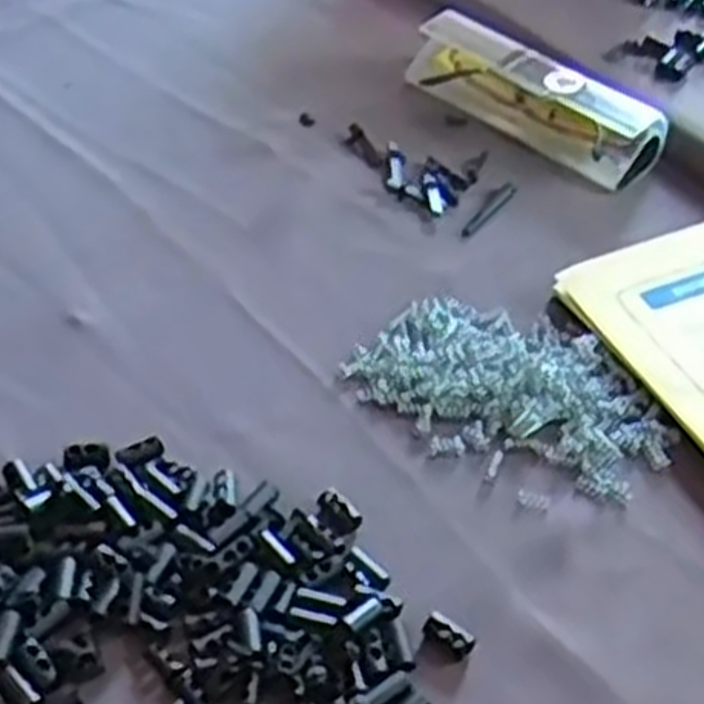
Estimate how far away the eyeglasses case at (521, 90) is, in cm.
65.9
